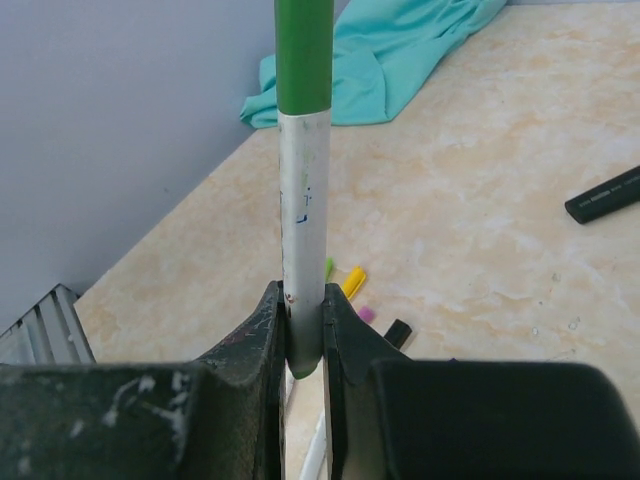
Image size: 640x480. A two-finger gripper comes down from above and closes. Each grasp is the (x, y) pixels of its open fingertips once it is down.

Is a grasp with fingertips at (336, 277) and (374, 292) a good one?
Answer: Yes

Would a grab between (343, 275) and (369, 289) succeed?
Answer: Yes

